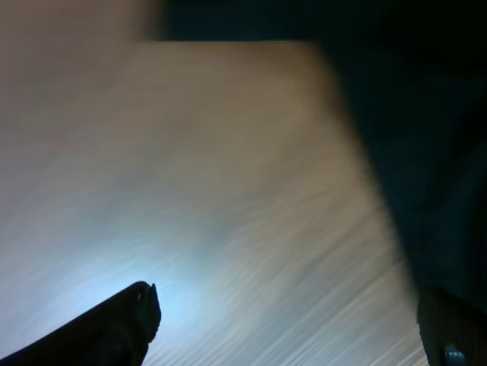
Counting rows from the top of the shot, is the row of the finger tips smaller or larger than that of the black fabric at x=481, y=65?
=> Larger.
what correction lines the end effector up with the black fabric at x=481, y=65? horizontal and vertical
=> Right by 3.5 in, then up by 2.0 in.
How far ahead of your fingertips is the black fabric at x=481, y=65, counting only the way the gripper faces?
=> 3.7 in.
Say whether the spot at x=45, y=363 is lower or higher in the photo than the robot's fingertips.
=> Lower.
